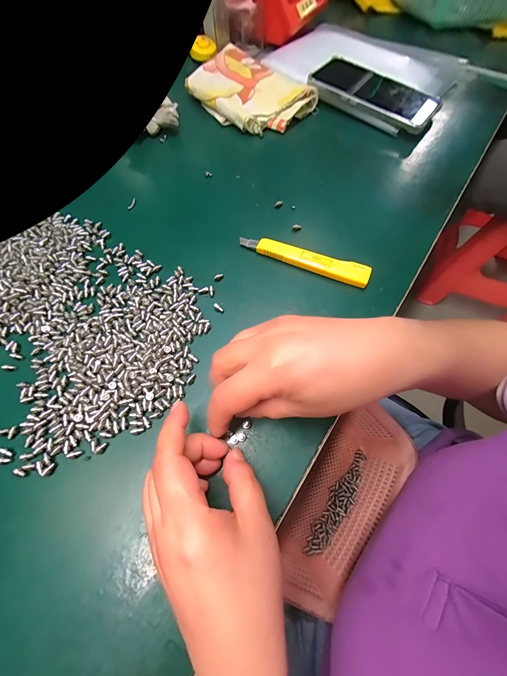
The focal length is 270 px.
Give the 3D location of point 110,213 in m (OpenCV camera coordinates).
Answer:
(-0.163, -0.141, 0.311)

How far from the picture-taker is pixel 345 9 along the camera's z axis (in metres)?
0.55

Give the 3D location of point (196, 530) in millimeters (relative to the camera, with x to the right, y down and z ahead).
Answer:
(-29, 98, 140)

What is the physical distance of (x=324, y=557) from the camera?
0.34m

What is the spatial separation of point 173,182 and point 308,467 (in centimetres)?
34.2

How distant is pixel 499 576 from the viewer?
0.15 metres

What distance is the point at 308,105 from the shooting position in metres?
0.38

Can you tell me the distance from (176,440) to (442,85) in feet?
1.92

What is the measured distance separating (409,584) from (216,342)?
21.9 centimetres

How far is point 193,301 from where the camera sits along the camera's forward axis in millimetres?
261

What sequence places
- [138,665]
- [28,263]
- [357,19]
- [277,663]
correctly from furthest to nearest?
[357,19] → [28,263] → [138,665] → [277,663]

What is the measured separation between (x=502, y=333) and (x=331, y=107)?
0.36m

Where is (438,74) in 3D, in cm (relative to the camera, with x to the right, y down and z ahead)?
(26.7, -38.1, 39.7)

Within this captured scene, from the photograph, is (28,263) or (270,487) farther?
(28,263)

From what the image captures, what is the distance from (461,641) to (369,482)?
0.23 metres

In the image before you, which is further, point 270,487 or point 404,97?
point 404,97

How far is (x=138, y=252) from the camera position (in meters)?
0.29

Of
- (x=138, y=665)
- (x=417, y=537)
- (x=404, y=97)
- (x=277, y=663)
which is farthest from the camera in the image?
(x=404, y=97)

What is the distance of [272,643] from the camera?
0.13 metres

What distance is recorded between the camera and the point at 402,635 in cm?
16.2

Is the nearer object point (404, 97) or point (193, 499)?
point (193, 499)

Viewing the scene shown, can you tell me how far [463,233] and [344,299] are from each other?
131.4cm

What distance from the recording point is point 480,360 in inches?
8.57
